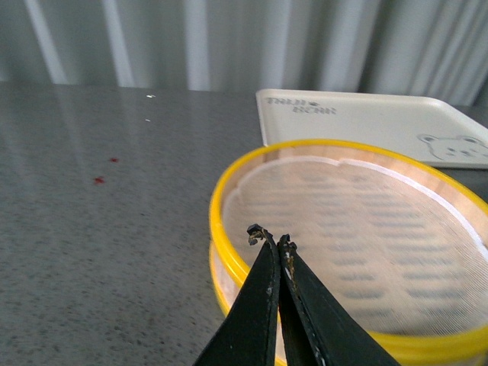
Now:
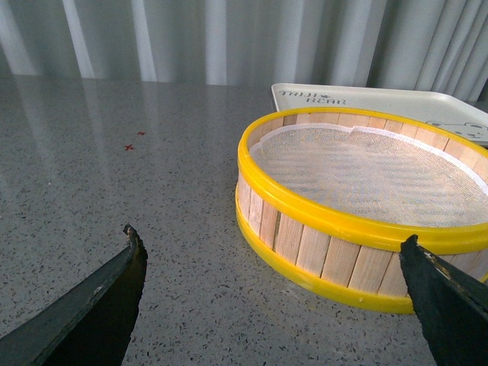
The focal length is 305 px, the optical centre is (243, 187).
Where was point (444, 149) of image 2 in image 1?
[437, 192]
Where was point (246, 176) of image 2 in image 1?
[217, 251]
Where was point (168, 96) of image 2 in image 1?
[146, 107]
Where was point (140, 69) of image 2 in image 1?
[117, 74]
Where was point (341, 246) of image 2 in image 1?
hidden
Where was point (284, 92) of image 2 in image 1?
[270, 99]
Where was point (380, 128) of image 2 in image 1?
[370, 162]
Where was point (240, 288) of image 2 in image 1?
out of view
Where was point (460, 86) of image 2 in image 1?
[453, 90]
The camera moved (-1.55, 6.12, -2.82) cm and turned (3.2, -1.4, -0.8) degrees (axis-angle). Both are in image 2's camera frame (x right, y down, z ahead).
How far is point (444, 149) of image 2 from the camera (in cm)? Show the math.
Match in image 1: (437, 192)
Lens distortion: small
Without the rotation = (437, 192) rotated by (-3.2, 1.4, 0.8) degrees = (448, 212)
Shift in y = 212 - 149 = 63 px
Pixels from centre = 212 - 187 = 25 px
Depth = (focal length * move down - pixels from centre * move ahead) / shift = (305 * 6.12 - 25 * (-2.82)) / 63 = (1866.6 - (-70.5)) / 63 = 1937.1 / 63 = 30.7 cm
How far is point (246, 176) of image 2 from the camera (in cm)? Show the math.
Match in image 1: (217, 251)
Lens distortion: small
Without the rotation = (217, 251) rotated by (-3.2, 1.4, 0.8) degrees = (223, 269)
Shift in y = 269 - 176 = 93 px
Pixels from centre = 269 - 187 = 82 px
Depth = (focal length * move down - pixels from centre * move ahead) / shift = (305 * 6.12 - 82 * (-2.82)) / 93 = (1866.6 - (-231.24)) / 93 = 2097.84 / 93 = 22.6 cm
